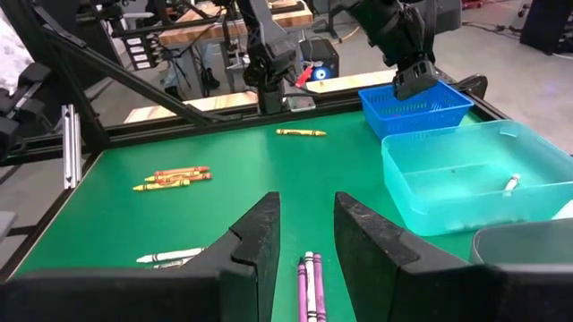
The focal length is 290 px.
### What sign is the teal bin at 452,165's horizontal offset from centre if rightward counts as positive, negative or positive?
positive

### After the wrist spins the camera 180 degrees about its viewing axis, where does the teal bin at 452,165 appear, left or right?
left

